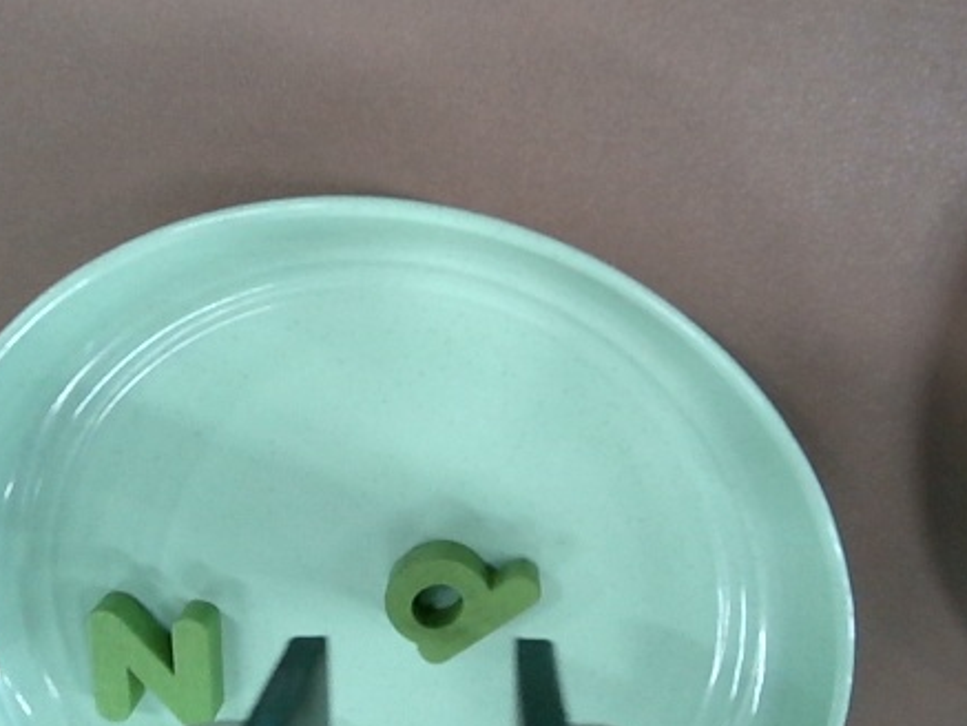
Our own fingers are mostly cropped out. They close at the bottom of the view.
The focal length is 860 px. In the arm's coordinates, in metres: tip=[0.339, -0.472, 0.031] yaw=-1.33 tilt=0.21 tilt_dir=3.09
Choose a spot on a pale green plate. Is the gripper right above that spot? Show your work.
Pale green plate: at (379, 364)
Going straight down, the gripper lands at: (433, 633)
Gap right in the image ≈ -0.010 m
Gap up in the image ≈ 0.061 m
Image right, in the arm's axes = (cos(yaw), sin(yaw)) = (cos(-1.33), sin(-1.33)) = (0.238, -0.971)
Image up, in the arm's axes = (-sin(yaw), cos(yaw)) = (0.971, 0.238)
Move = gap right · image right + gap up · image up = -0.010 · (0.238, -0.971) + 0.061 · (0.971, 0.238) = (0.057, 0.024) m
Target = tip + move = (0.339, -0.472) + (0.057, 0.024) = (0.396, -0.448) m
Distance to move = √(0.057² + 0.024²) = 0.062 m
Lined up (within 0.02 m)? 0.062 ≥ 0.02, so no
